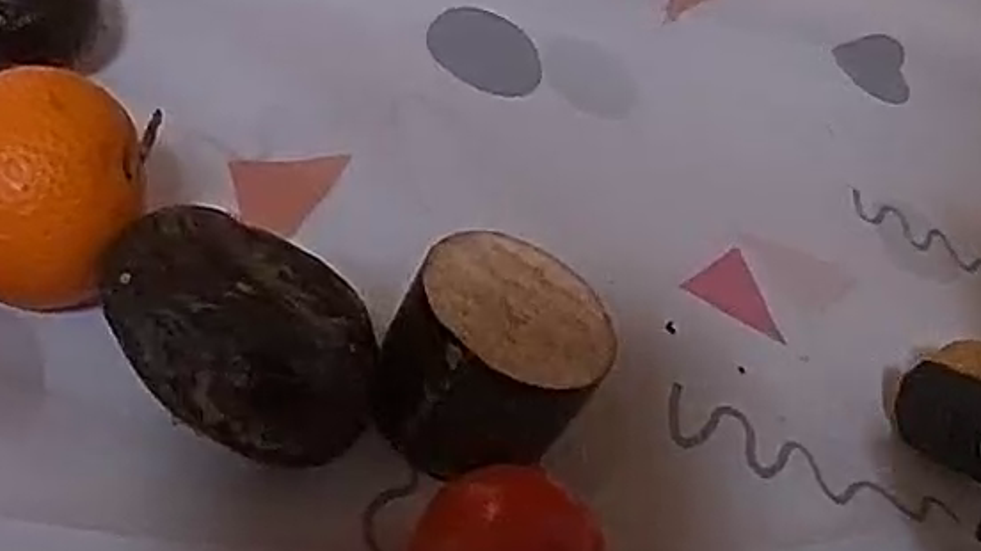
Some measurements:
Input: If this image were projected onto a thin screen and watched from behind the screen, would the dark-brown round fruit at pixel <237, 331> appear to the right or left of the dark brown rounded root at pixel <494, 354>?
Output: right
Input: To decrease the gap between the dark-brown round fruit at pixel <237, 331> and the small round tomato-like fruit at pixel <503, 548> by moving only the dark-brown round fruit at pixel <237, 331>, do I sweep it right or left in the image?
Output: right
Input: Which of the dark-brown round fruit at pixel <237, 331> or the small round tomato-like fruit at pixel <503, 548> has the larger y coordinate if y increases downward in the image?
Output: the small round tomato-like fruit
